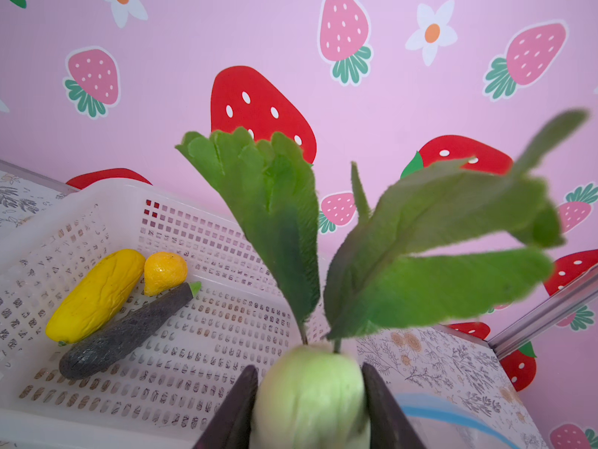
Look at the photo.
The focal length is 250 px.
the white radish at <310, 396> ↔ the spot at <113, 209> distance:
14.1 inches
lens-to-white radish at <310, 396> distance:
2.7 inches
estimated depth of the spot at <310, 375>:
2.9 inches
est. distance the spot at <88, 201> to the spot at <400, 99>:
16.7 inches
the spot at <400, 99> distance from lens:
14.4 inches
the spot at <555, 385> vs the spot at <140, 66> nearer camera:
The spot at <140, 66>
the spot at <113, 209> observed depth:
13.0 inches
